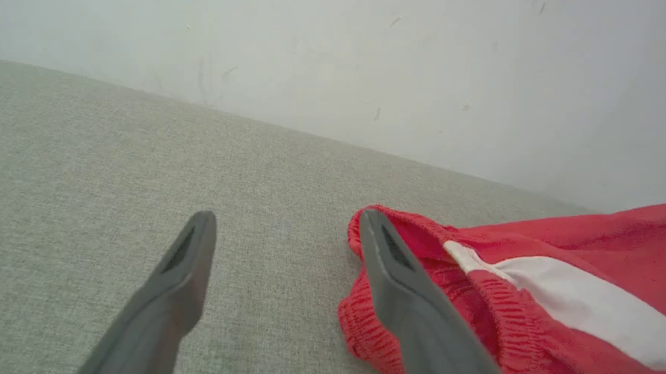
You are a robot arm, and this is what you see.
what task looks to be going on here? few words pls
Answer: Probably picking up or handling clothing
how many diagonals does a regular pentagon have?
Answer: A regular pentagon has five diagonals.
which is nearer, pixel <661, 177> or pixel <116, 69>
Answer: Pixel <116, 69>.
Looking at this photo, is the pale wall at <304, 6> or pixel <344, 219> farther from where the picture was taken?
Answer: The pale wall at <304, 6>.
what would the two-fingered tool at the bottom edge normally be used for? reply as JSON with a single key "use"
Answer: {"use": "grasping and holding objects"}
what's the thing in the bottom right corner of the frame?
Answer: It's a crumpled red fabric item, likely a garment, with a white stripe or panel and ribbed edges.
